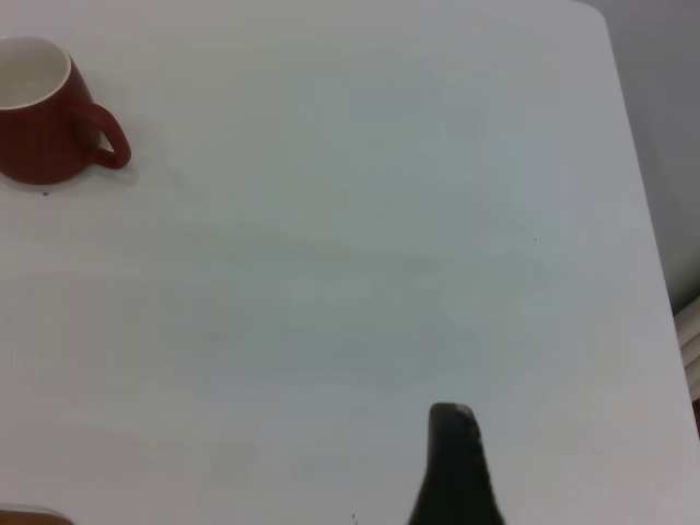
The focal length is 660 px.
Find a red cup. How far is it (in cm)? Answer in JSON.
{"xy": [45, 130], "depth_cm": 49.3}
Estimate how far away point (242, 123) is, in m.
0.603
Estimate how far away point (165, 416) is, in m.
0.469
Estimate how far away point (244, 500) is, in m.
0.446
